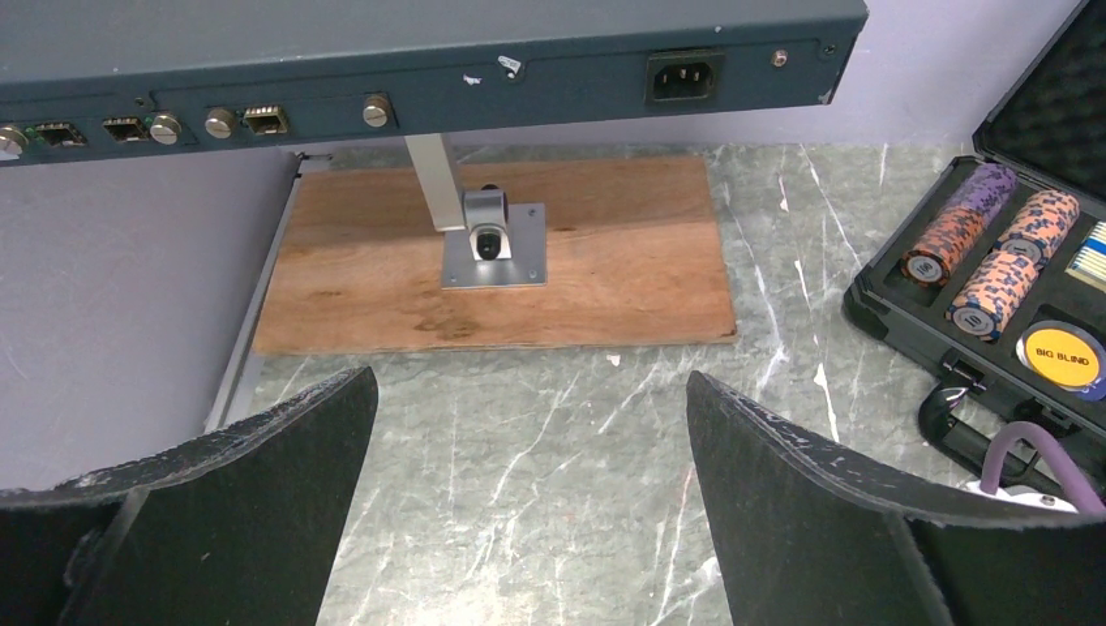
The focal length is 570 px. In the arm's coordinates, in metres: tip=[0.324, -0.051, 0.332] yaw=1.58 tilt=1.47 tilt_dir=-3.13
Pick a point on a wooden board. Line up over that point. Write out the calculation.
Wooden board: pixel (635, 292)
Going straight down, the gripper lands at: (554, 576)
Gap right in the image ≈ 0.074 m
Gap up in the image ≈ 0.237 m
Image right, in the arm's axes = (cos(yaw), sin(yaw)) = (cos(1.58), sin(1.58)) = (-0.009, 1.000)
Image up, in the arm's axes = (-sin(yaw), cos(yaw)) = (-1.000, -0.009)
Move = gap right * image right + gap up * image up = 0.074 * (-0.009, 1.000) + 0.237 * (-1.000, -0.009) = (-0.238, 0.072) m
Goal = tip + move = (0.324, -0.051) + (-0.238, 0.072) = (0.086, 0.021) m
Length of the move = sqrt((-0.238)^2 + 0.072^2) = 0.249 m
Already lined up (within 0.02 m)? 0.249 >= 0.02, so no
